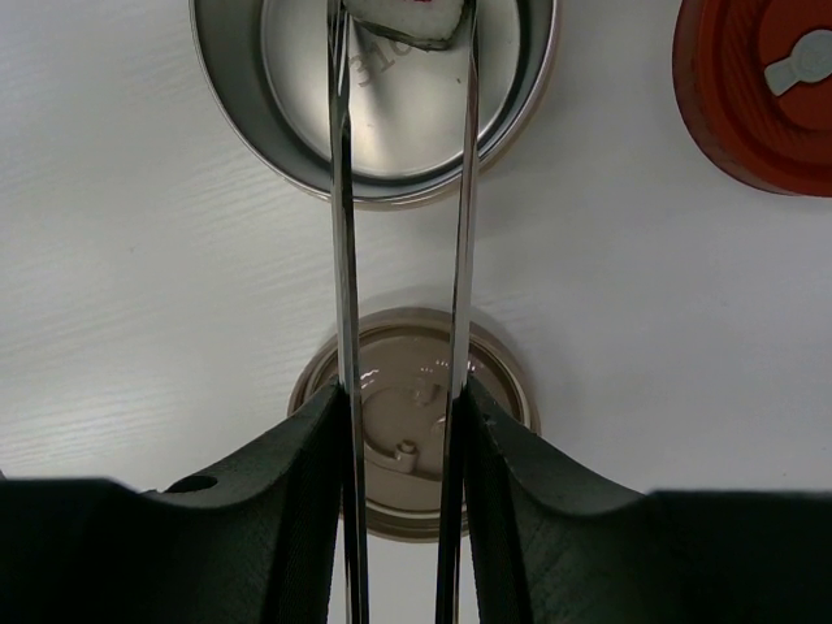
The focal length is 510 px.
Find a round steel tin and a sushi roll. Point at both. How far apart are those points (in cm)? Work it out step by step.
Round steel tin: pixel (261, 48), depth ≈ 19.0 cm
Sushi roll: pixel (425, 25), depth ≈ 16.7 cm
Offset in the image plane ≈ 6.1 cm
Depth offset = 19.0 - 16.7 = 2.3 cm
Distance = sqrt(offset in the image plane^2 + depth offset^2) = sqrt(6.1^2 + 2.3^2) = 6.5 cm
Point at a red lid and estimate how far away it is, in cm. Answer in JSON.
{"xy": [752, 59], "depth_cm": 17.7}
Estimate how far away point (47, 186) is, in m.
0.226
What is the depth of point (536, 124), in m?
0.202
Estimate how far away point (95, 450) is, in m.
0.270
